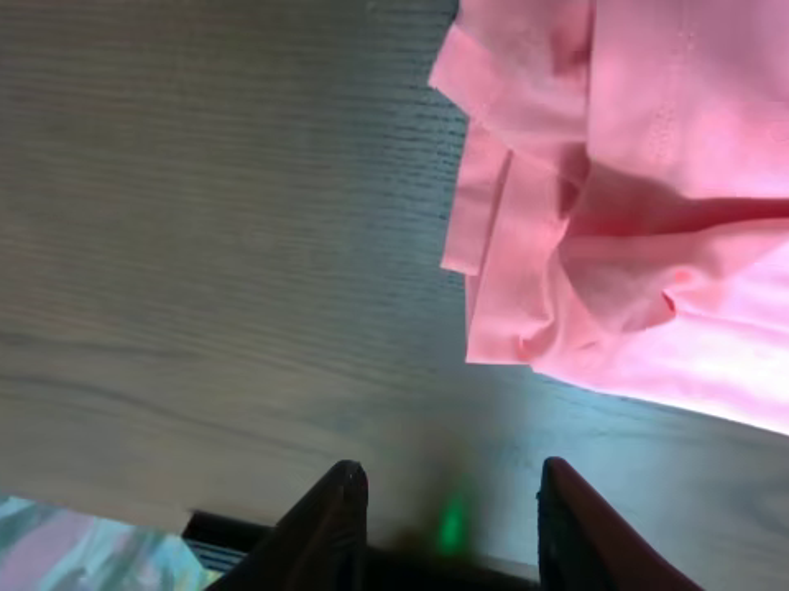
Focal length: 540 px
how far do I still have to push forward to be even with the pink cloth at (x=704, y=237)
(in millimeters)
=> Roughly 73 millimeters ahead of the tips.
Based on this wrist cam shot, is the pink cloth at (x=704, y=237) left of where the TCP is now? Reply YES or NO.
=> NO
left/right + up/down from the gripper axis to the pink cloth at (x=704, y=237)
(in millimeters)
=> Shift 76 millimeters right and 21 millimeters up.
